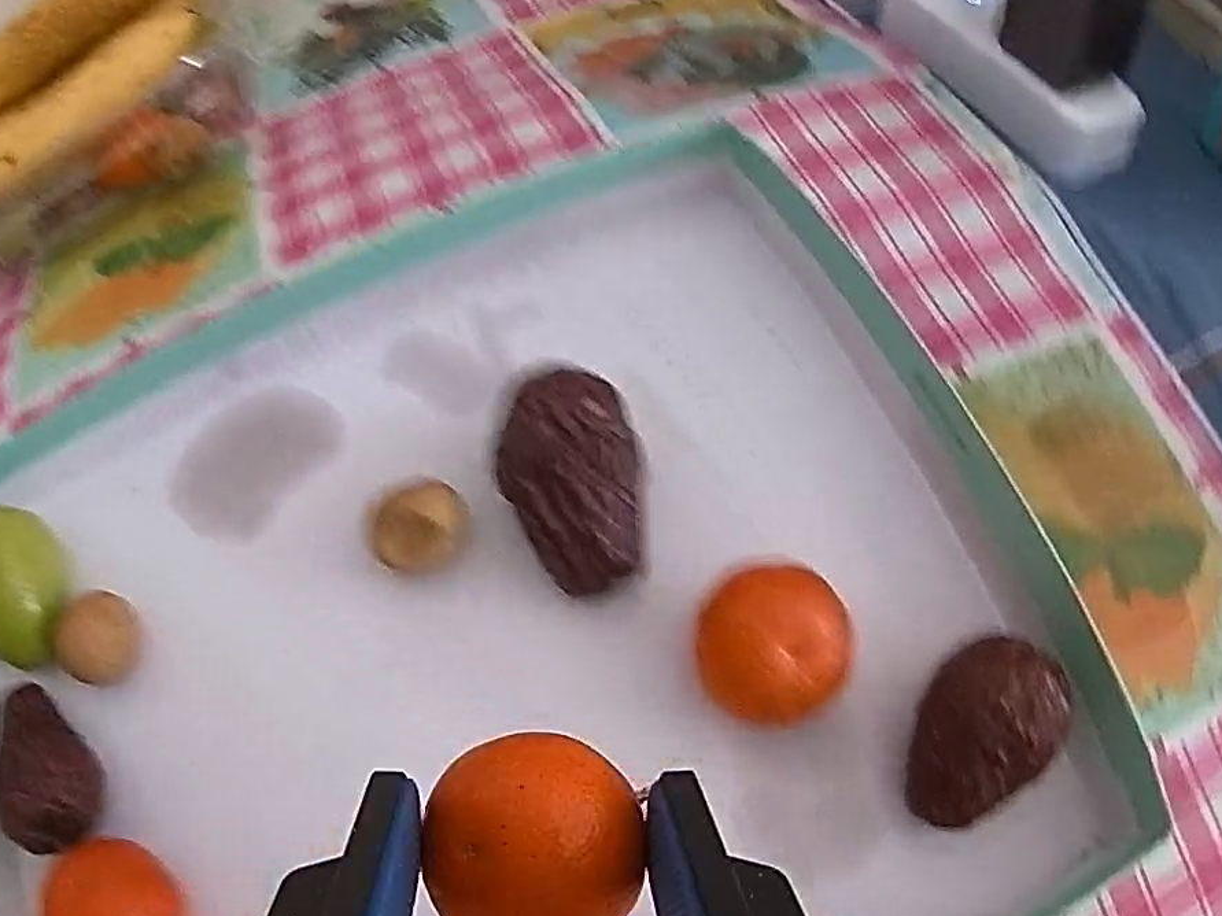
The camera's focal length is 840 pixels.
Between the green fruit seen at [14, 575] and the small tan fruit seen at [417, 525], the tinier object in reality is the small tan fruit.
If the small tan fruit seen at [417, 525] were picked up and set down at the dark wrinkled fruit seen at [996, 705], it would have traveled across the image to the right.
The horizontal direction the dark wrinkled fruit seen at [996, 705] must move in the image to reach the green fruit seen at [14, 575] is left.
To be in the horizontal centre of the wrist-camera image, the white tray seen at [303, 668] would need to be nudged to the right.
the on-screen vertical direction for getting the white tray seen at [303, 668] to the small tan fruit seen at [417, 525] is up
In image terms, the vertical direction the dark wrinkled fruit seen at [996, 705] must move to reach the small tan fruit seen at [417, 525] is up.
